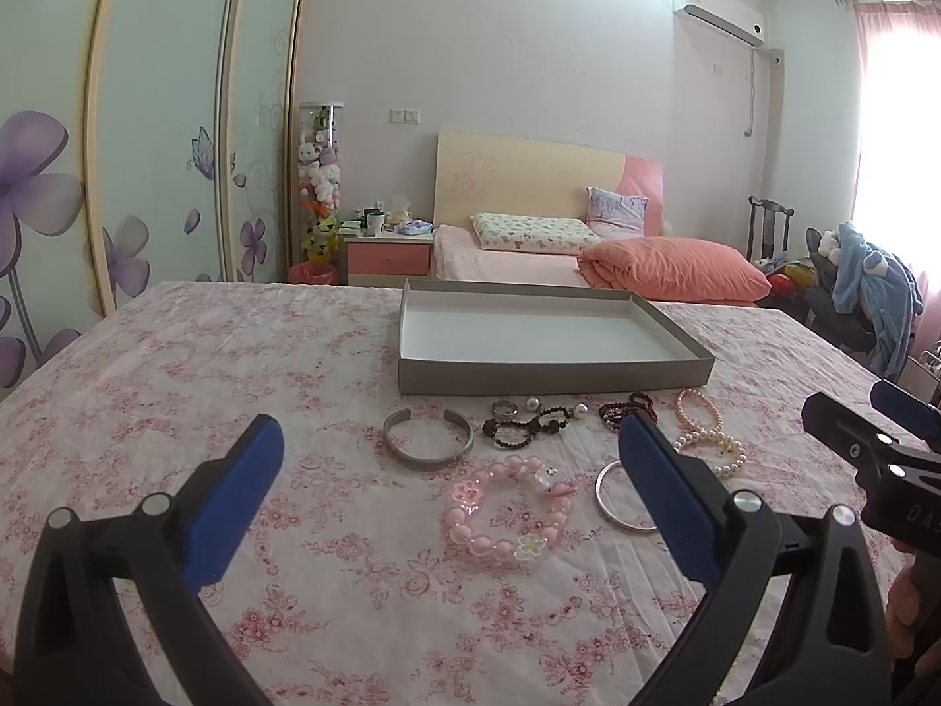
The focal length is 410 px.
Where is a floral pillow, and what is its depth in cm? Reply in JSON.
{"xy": [521, 233], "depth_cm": 199.0}
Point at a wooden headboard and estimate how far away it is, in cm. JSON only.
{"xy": [481, 171], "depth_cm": 226.0}
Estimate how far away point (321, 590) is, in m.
0.164
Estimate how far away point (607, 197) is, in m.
2.252
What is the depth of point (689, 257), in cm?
132.3
